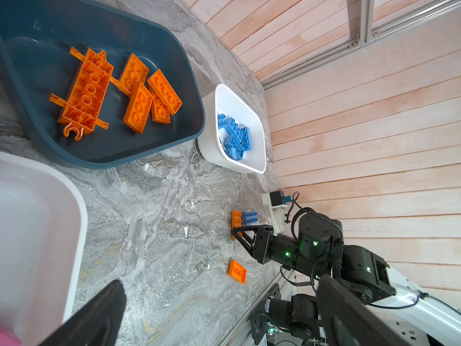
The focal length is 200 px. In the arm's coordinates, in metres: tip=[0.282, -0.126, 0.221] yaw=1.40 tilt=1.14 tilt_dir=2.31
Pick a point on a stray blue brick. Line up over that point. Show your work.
Stray blue brick: at (248, 216)
Where the gripper would land: (62, 268)
Offset right in the picture ~ 0.388 m
Offset up in the picture ~ 0.095 m
Picture right, in the arm's axes = (cos(yaw), sin(yaw)) = (cos(1.40), sin(1.40)) = (0.170, 0.985)
Picture up, in the arm's axes = (-sin(yaw), cos(yaw)) = (-0.985, 0.170)
Move = offset right * picture right + offset up * picture up = 0.388 * (0.170, 0.985) + 0.095 * (-0.985, 0.170) = (-0.028, 0.398) m
New position = tip + move = (0.282, -0.126) + (-0.028, 0.398) = (0.254, 0.272) m
Length of the move = sqrt((-0.028)**2 + 0.398**2) = 0.399 m
Lined up to begin with (within 0.02 m)? 0.399 >= 0.02, so no
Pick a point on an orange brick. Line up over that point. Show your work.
Orange brick: at (236, 272)
Where the gripper would land: (62, 268)
Offset right in the picture ~ 0.344 m
Offset up in the picture ~ -0.030 m
Picture right, in the arm's axes = (cos(yaw), sin(yaw)) = (cos(1.40), sin(1.40)) = (0.170, 0.985)
Picture up, in the arm's axes = (-sin(yaw), cos(yaw)) = (-0.985, 0.170)
Move = offset right * picture right + offset up * picture up = 0.344 * (0.170, 0.985) + (-0.030) * (-0.985, 0.170) = (0.088, 0.334) m
New position = tip + move = (0.282, -0.126) + (0.088, 0.334) = (0.370, 0.208) m
Length of the move = sqrt(0.088**2 + 0.334**2) = 0.345 m
Lined up to begin with (within 0.02 m)? 0.345 >= 0.02, so no
